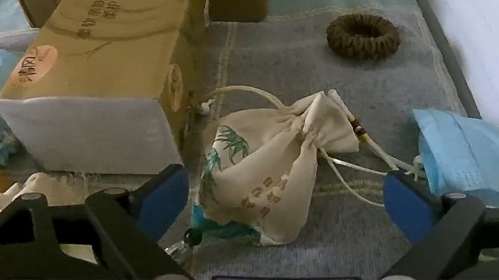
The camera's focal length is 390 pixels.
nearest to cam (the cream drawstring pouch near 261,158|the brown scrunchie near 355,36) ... The cream drawstring pouch
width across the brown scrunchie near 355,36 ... 0.047m
